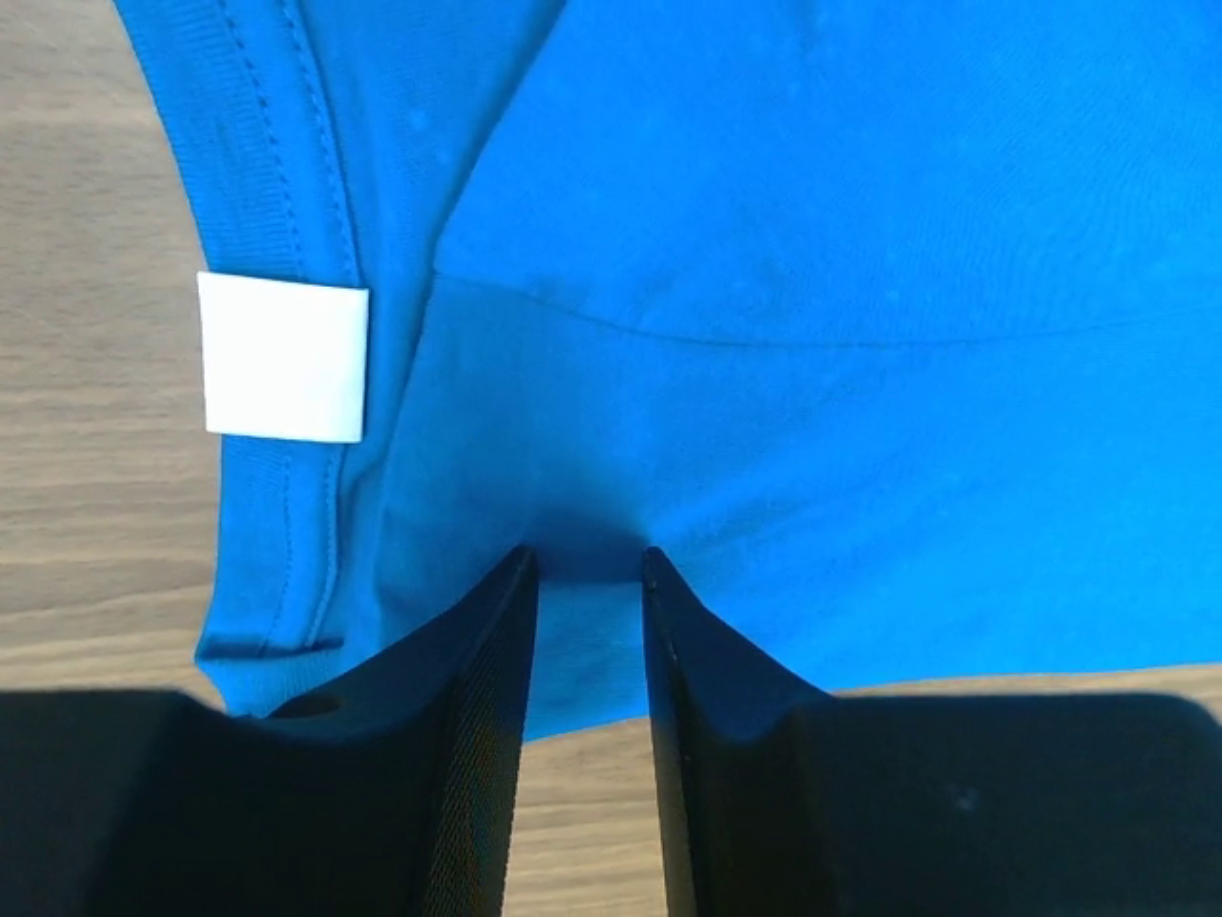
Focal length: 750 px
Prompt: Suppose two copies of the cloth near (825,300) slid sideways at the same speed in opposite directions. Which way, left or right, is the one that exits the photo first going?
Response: right

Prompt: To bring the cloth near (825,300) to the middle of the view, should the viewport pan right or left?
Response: right

